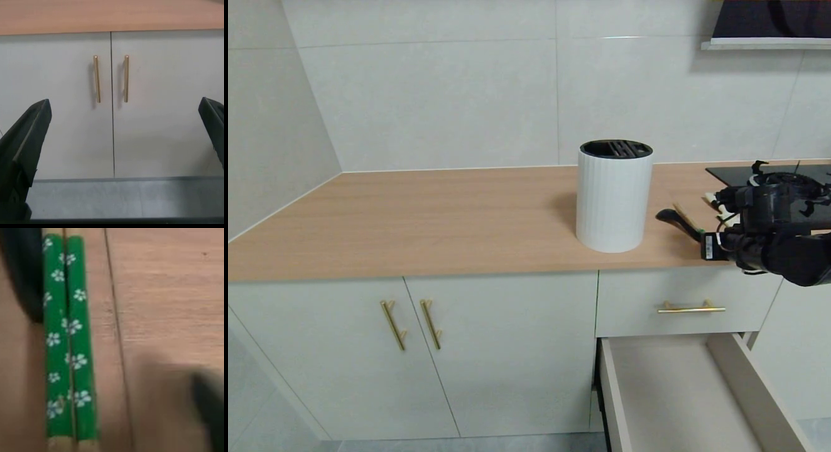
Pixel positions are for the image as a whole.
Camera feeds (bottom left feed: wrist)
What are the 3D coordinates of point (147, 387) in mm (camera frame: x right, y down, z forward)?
(12, 17, 160)

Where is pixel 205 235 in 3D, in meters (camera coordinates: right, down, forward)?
(0.038, -0.043, 0.200)

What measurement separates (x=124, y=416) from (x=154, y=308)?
0.150 feet

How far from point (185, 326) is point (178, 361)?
0.051 feet

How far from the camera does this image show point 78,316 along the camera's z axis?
0.15 m

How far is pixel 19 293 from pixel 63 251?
2.3 centimetres

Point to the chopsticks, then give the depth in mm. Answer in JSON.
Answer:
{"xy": [64, 320], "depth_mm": 153}

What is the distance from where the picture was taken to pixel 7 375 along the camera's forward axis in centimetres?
15.2

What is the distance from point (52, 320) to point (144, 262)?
55 millimetres

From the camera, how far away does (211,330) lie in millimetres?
177

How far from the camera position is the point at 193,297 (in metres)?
0.18

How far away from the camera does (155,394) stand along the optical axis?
16.0 centimetres

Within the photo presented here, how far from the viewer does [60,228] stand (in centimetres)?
17.3

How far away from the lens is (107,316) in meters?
0.17

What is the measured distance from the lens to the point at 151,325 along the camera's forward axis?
17.3cm
